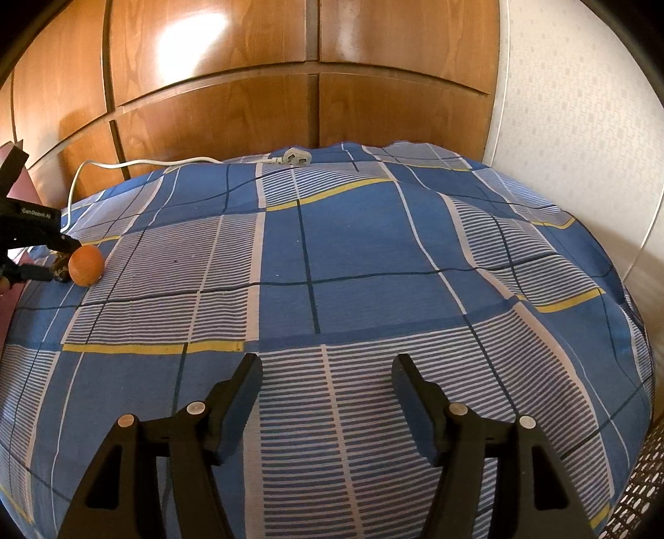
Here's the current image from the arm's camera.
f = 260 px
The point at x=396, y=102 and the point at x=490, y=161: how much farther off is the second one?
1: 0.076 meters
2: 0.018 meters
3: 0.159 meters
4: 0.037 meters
1
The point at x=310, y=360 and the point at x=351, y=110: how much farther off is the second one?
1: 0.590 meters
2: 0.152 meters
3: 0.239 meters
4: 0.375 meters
3
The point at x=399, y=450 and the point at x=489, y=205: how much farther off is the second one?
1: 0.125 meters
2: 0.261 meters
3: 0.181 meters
3
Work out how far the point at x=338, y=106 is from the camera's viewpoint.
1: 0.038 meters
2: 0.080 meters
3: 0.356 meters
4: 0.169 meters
3
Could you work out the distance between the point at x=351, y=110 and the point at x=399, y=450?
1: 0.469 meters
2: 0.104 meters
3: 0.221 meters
1
